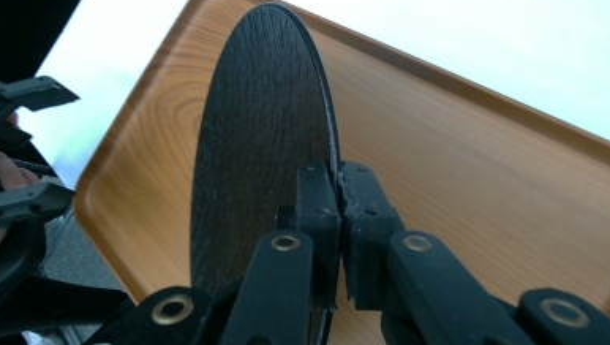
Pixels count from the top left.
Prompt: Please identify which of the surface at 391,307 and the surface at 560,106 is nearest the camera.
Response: the surface at 391,307

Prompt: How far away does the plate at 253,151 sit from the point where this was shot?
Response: about 0.187m

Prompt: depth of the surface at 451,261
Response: about 0.067m

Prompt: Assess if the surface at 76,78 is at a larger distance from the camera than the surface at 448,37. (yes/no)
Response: yes

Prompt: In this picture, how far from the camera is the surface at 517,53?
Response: about 0.207m

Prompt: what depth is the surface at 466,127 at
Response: about 0.207m

